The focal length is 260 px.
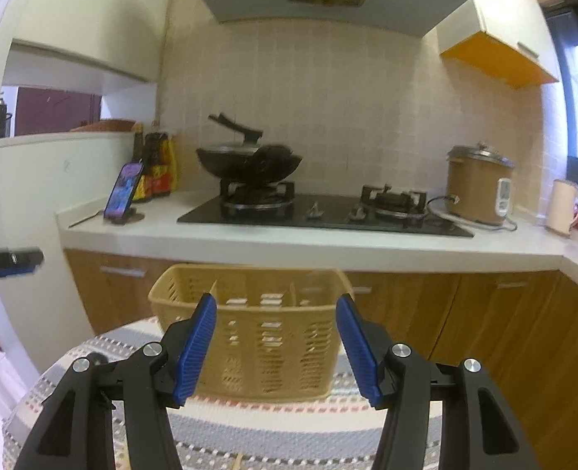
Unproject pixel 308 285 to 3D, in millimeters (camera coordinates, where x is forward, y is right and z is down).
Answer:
(276, 22, 55)

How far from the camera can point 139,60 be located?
0.694 m

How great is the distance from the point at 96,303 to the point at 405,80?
1343mm

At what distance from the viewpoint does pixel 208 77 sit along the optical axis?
87.3cm

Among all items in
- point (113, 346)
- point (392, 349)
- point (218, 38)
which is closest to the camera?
point (392, 349)

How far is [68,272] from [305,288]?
66.3cm

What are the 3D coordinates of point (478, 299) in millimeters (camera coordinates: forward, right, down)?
(493, 470, 156)

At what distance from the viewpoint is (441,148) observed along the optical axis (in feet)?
3.011

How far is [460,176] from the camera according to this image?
27.82 inches

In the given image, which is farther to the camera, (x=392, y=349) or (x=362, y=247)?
(x=362, y=247)

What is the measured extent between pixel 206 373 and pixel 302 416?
12.0 centimetres

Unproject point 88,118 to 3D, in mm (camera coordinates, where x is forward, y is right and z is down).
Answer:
(917, -1027, -610)

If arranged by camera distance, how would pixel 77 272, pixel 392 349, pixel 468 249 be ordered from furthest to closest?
pixel 77 272 > pixel 468 249 > pixel 392 349

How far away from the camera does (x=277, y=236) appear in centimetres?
47.9

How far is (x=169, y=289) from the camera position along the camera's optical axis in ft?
0.812

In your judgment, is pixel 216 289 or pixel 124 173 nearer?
pixel 216 289

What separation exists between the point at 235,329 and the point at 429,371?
0.179 m

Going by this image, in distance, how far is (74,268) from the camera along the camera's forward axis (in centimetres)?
51.2

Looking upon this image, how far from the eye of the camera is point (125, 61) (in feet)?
2.033

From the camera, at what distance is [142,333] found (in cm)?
34.3

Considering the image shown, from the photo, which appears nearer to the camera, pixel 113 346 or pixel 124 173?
pixel 113 346

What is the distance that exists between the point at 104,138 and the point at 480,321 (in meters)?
1.230

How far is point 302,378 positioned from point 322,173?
0.846 m
